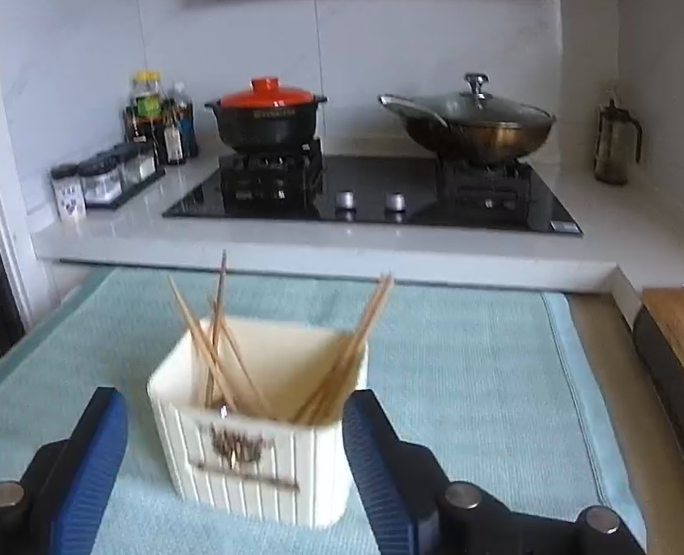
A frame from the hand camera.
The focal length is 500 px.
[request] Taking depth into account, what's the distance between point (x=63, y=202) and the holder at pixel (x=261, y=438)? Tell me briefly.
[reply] The segment joining point (x=63, y=202) and the holder at pixel (x=261, y=438) has a length of 74.2 cm.
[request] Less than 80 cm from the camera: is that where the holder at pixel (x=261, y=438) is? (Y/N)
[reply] Y
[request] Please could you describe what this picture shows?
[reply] A cream ribbed holder with wooden chopsticks stands on a light teal mat between two gripper fingers, with a pot and a lidded pan on a black hob behind it.
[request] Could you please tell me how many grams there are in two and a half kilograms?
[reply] There are 2,500 grams in two and a half kilograms.
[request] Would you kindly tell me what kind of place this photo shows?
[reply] It shows a kitchen with a pale countertop.
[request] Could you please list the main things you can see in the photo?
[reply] Cream holder, chopsticks, pot, lidded pan, hob, jars, bottles, mat
